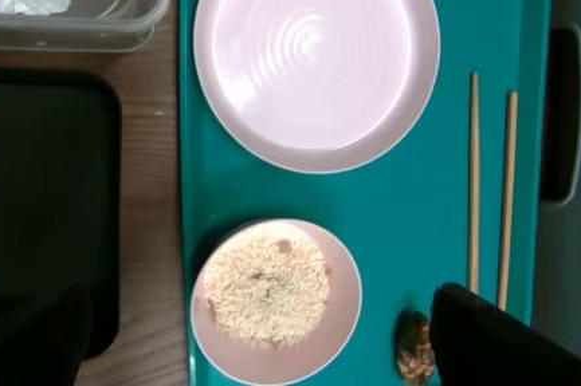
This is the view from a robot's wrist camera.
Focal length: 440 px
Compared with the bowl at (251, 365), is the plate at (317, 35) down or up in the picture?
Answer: up
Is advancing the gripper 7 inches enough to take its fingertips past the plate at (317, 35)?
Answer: No.
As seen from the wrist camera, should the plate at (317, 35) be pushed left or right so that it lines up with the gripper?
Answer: left
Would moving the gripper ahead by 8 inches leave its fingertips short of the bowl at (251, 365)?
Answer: No.
